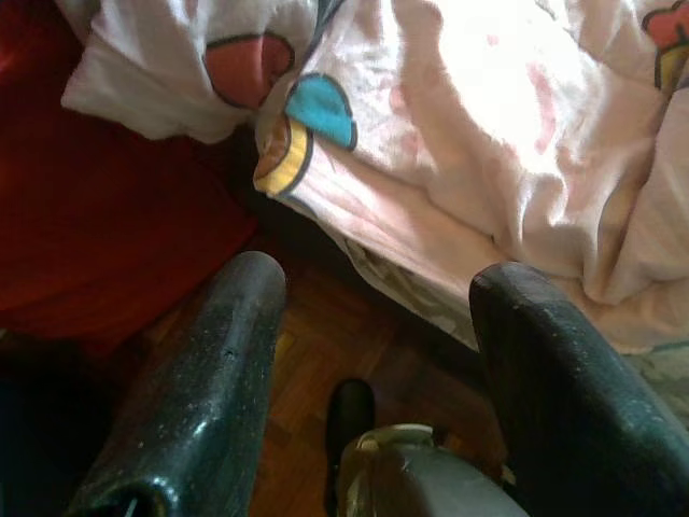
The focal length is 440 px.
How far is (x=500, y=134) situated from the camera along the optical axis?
26.3cm

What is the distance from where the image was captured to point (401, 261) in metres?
0.27

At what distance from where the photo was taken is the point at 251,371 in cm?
6.6

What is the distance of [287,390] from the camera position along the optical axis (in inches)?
25.99

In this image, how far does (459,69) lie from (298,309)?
0.49 meters

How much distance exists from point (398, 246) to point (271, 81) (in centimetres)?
13.1

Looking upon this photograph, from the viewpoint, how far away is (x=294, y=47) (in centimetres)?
26.3

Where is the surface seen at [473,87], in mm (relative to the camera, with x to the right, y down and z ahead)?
(81, -105, 268)

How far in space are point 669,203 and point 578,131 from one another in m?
0.07

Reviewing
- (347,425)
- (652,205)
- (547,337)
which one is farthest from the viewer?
(347,425)

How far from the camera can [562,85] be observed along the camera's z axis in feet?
0.94

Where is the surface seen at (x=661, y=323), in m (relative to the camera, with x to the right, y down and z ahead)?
(0.185, 0.038, 0.247)

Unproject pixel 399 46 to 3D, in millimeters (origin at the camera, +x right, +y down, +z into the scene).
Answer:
(35, -129, 264)

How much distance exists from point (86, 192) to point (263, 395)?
1.247 feet

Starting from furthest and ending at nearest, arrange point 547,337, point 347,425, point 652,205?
point 347,425 > point 652,205 > point 547,337

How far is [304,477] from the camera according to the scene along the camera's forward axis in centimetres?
63.0

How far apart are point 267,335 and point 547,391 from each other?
47mm

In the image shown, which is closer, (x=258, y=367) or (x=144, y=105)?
(x=258, y=367)

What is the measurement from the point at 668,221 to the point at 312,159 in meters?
0.21

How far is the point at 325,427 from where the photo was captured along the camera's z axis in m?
0.65

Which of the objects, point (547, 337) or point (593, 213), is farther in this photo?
point (593, 213)

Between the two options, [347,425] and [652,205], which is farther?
[347,425]

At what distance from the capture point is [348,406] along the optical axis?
2.052ft
